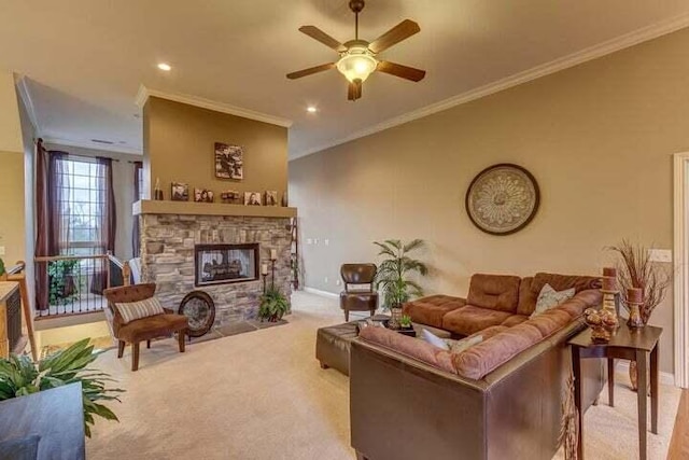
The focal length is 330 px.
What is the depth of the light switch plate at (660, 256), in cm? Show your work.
Edges: (649, 255), (672, 256)
Actual span ≈ 22.3 cm
Apparent span = √((672 - 649)² + (256 - 255)²) = 23 px
Depth = focal length × actual span / apparent span = 330 × 22.3 / 23 = 320.0 cm
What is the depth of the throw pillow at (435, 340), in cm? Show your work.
Edges: (420, 332), (450, 348)
Actual span ≈ 22.2 cm
Apparent span = √((450 - 420)² + (348 - 332)²) = 34 px
Depth = focal length × actual span / apparent span = 330 × 22.2 / 34 = 215.5 cm
